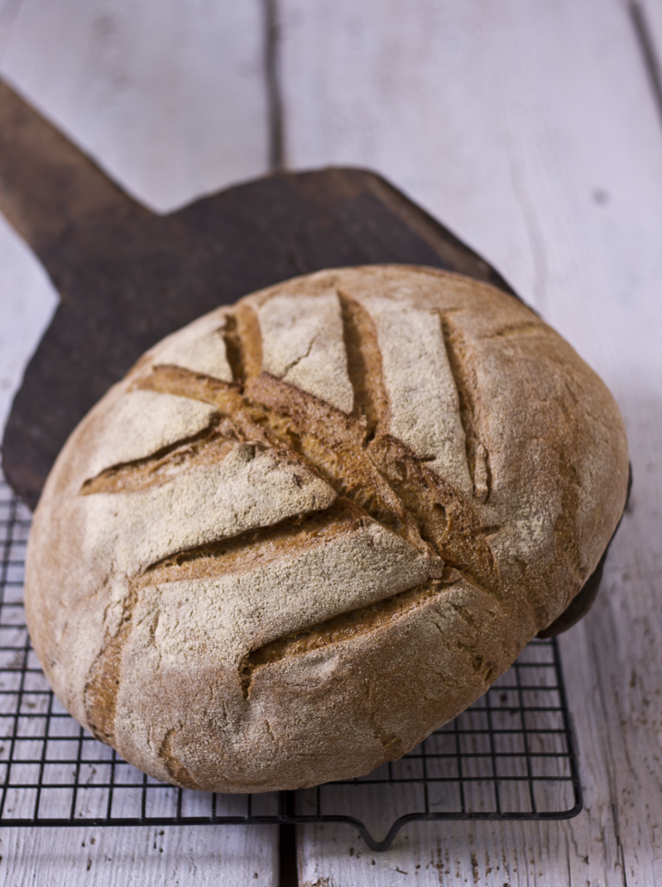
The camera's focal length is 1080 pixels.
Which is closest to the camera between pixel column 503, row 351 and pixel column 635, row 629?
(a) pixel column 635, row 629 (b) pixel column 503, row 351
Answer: b
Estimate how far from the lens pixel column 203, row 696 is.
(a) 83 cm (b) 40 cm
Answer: b
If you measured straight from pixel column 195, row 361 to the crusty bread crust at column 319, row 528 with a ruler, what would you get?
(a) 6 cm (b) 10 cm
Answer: b
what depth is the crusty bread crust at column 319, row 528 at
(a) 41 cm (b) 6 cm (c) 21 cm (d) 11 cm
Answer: a
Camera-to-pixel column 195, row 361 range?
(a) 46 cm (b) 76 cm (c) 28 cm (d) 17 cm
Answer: a
